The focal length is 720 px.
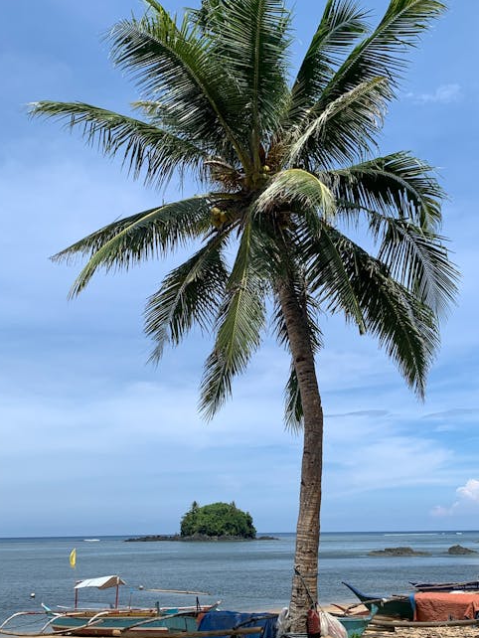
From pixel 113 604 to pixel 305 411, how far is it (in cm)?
2305

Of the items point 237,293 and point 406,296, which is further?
point 406,296

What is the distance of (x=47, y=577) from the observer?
1884 inches

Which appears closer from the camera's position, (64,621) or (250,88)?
(250,88)

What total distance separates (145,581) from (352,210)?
3682 cm

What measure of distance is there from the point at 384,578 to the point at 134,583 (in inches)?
559

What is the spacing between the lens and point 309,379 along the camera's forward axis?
34.6 feet

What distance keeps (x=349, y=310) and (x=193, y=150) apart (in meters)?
3.39

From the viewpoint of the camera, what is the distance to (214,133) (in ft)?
35.2

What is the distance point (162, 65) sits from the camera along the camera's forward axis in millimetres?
10059

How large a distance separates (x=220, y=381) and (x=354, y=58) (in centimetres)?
538

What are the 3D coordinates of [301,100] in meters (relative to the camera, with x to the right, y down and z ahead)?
(0.94, -3.31, 10.88)

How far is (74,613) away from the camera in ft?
57.6

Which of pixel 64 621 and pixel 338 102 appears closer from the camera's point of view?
pixel 338 102

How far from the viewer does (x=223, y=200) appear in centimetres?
1078

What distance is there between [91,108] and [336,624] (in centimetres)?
832

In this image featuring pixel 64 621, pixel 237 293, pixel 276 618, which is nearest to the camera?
pixel 237 293

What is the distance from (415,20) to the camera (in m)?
9.73

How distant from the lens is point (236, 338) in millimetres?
8602

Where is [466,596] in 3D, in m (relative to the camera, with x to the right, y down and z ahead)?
(4.46, 5.45, 13.96)

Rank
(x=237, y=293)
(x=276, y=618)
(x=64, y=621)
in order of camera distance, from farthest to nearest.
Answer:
(x=64, y=621), (x=276, y=618), (x=237, y=293)

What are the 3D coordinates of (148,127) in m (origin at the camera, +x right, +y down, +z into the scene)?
(-1.37, -2.89, 10.87)

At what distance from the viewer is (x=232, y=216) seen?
10787 mm
